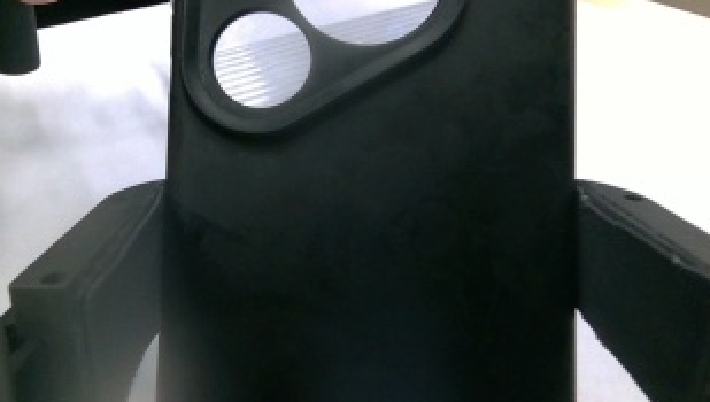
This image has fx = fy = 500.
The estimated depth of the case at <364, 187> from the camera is 8.3 cm.
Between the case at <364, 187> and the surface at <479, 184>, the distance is 1.9 cm.
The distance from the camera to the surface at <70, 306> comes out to 6.1 cm.
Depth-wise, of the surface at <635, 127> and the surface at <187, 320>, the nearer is the surface at <187, 320>.
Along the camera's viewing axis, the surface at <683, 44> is 36.7 cm out.
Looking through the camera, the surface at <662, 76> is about 33.6 cm away.
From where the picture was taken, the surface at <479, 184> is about 8.4 cm away.
